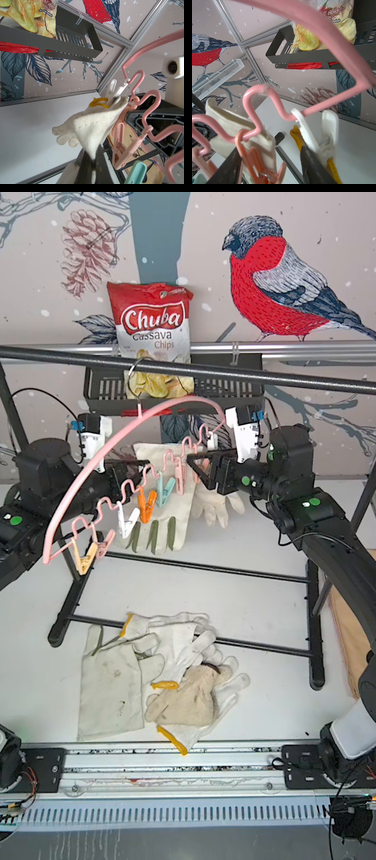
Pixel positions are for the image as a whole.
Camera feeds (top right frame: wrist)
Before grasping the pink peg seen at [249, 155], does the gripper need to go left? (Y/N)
Y
